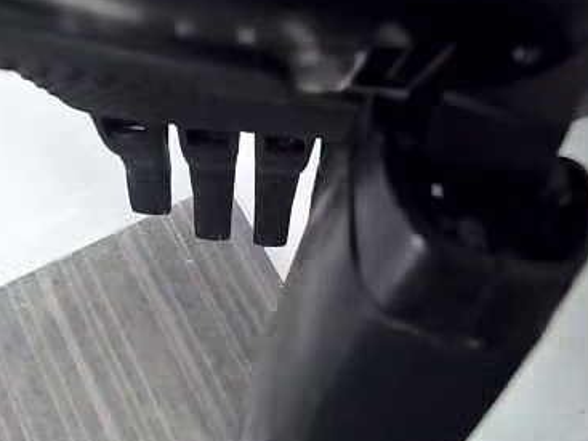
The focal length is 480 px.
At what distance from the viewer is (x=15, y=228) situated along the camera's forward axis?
63.0 centimetres

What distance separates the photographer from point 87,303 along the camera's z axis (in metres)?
0.71

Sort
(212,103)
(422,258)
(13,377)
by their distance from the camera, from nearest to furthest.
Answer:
1. (422,258)
2. (212,103)
3. (13,377)

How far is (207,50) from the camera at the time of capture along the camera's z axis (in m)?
0.05

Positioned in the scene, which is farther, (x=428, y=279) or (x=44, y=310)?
(x=44, y=310)

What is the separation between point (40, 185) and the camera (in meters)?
0.59

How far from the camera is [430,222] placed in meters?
0.05

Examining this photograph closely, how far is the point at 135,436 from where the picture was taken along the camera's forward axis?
2.107 ft

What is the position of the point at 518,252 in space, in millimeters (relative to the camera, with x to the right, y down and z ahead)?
(22, 3, 47)

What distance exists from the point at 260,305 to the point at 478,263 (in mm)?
678

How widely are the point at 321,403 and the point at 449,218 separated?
0.091ft

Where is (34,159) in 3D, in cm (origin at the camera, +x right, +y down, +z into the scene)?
(-28.5, -6.6, 54.5)

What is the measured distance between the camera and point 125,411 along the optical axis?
0.66 metres

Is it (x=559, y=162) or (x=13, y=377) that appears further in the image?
(x=13, y=377)

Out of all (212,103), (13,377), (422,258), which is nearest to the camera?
(422,258)

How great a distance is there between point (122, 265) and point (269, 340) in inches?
28.16

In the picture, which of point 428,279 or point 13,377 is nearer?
point 428,279

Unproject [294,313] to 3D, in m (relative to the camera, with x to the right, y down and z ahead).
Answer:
(0.000, 0.012, 0.060)

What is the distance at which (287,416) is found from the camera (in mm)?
63

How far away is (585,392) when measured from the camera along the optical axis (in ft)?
0.49

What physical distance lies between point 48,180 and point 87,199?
0.235 ft
